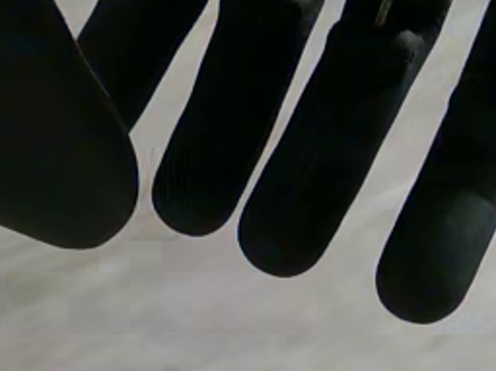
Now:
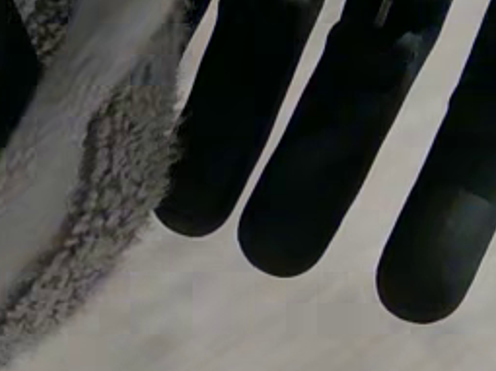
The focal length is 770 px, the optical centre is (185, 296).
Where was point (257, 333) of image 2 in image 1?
out of view
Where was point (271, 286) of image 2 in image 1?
out of view
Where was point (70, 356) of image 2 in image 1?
out of view
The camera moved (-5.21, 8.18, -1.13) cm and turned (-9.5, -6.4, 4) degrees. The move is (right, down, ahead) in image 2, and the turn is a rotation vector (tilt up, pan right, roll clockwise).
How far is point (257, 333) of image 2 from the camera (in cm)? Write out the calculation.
Same point in image 1: out of view, so can't triangulate
Estimated depth ≈ 54.4 cm
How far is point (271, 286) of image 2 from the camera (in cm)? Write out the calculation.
Same point in image 1: out of view, so can't triangulate
Estimated depth ≈ 55.6 cm
